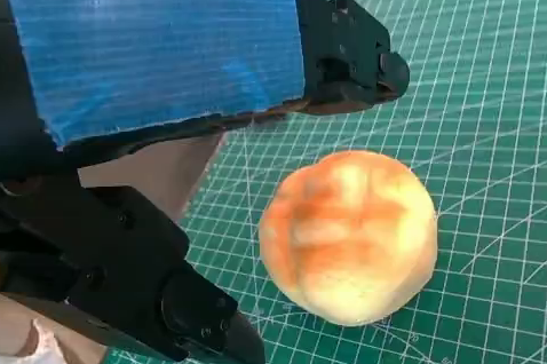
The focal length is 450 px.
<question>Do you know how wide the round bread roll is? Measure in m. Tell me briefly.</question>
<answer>Approximately 0.074 m.</answer>
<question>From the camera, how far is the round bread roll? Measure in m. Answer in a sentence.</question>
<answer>I'd estimate 0.169 m.</answer>
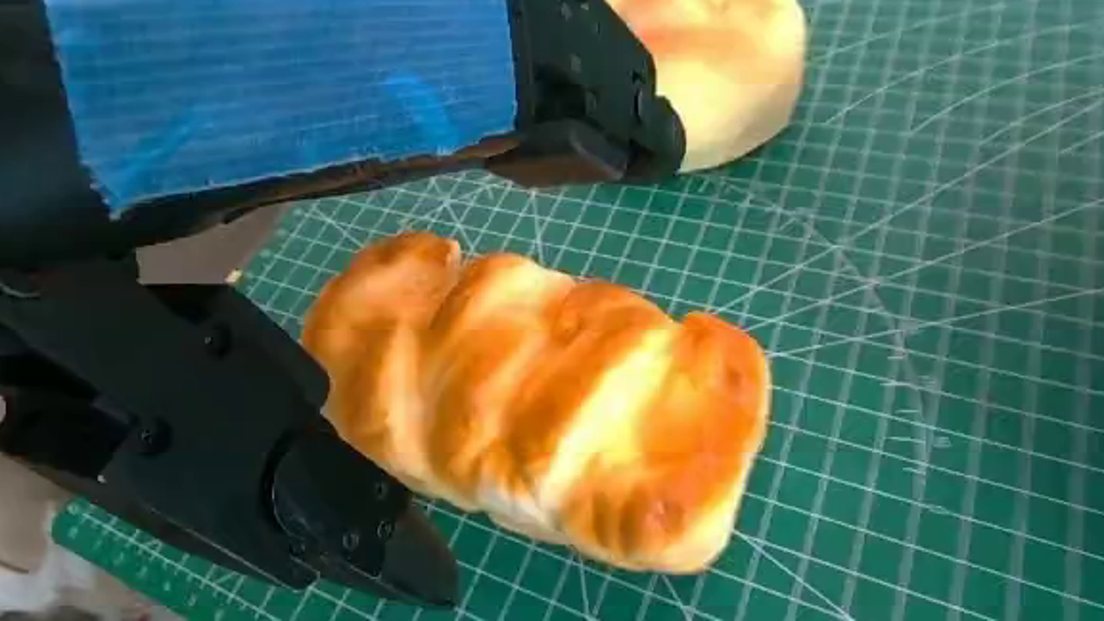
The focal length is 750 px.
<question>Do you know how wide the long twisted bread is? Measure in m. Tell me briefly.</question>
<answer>Approximately 0.057 m.</answer>
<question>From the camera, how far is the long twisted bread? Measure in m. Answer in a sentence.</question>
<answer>I'd estimate 0.152 m.</answer>
